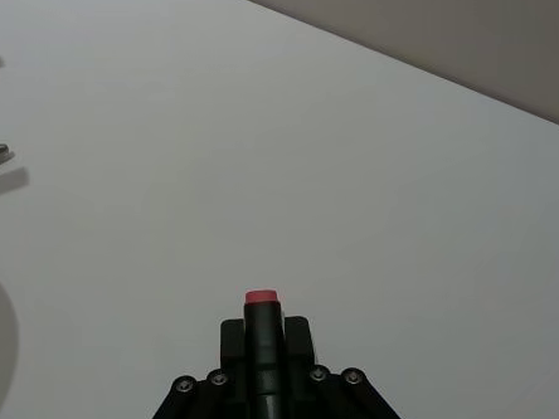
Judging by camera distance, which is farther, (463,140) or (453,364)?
(463,140)

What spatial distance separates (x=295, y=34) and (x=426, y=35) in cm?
7.0

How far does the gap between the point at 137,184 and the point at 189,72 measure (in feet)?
0.238

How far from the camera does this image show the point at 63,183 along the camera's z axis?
0.728 ft

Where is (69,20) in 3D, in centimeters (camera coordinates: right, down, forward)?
(-12.3, -11.1, 27.9)

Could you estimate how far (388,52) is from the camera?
265 mm

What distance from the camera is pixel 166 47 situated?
267mm

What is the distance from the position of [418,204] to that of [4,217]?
0.595ft

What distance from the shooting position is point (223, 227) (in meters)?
0.211

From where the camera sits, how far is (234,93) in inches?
9.81

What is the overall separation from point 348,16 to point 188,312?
0.175 m

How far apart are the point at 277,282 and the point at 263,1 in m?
0.175

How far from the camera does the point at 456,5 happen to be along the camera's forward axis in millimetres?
226

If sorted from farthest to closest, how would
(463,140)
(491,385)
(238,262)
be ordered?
1. (463,140)
2. (238,262)
3. (491,385)

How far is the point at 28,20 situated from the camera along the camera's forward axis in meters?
0.279

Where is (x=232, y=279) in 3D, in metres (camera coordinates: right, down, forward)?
(-0.019, 0.028, 0.199)

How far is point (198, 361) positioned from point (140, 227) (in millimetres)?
63

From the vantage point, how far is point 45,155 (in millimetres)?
230

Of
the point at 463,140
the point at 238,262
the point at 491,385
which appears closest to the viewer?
the point at 491,385

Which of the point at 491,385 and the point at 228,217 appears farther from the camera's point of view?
the point at 228,217

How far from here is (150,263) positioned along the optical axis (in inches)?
7.98

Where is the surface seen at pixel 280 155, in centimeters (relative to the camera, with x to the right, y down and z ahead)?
(0.0, -2.5, 22.9)
